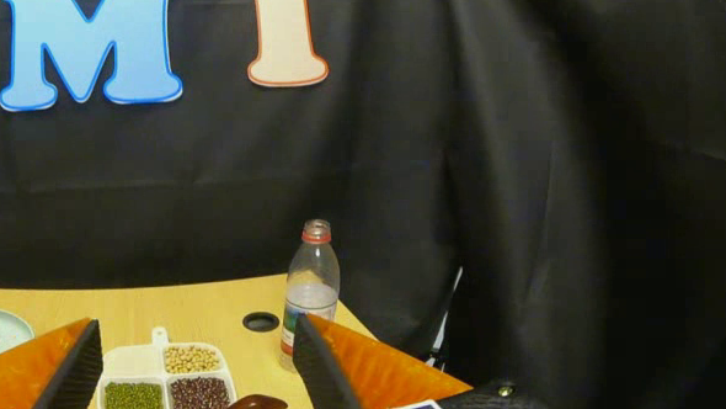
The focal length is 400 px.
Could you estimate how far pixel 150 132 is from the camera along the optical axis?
2.073ft

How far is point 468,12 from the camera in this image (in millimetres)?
773

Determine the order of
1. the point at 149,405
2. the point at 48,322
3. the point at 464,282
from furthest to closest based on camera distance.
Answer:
1. the point at 464,282
2. the point at 48,322
3. the point at 149,405

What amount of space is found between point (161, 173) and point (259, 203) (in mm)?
208

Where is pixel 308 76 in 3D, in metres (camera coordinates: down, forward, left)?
(-0.291, 0.769, 0.101)

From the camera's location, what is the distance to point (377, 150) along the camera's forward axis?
83.9cm

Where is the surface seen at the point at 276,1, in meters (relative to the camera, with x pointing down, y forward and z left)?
(-0.460, 0.695, 0.144)

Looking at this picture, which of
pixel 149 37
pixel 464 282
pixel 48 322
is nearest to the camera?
pixel 48 322

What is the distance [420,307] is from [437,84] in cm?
52.2

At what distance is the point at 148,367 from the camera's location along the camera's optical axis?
389mm

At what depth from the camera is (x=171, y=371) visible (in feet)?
1.290

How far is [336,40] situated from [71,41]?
0.540 meters

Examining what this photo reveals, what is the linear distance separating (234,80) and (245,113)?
77mm

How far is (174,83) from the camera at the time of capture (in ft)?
2.076

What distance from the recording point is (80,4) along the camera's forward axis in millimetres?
494

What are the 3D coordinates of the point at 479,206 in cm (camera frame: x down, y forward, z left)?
(1.0, 76.0, -23.3)

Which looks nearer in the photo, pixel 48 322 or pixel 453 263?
pixel 48 322

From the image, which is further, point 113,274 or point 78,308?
point 113,274

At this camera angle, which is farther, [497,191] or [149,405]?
[497,191]

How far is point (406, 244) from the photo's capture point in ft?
2.718

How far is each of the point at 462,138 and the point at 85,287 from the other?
83.1 centimetres

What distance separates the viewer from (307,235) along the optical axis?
419mm

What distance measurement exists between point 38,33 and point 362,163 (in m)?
0.716
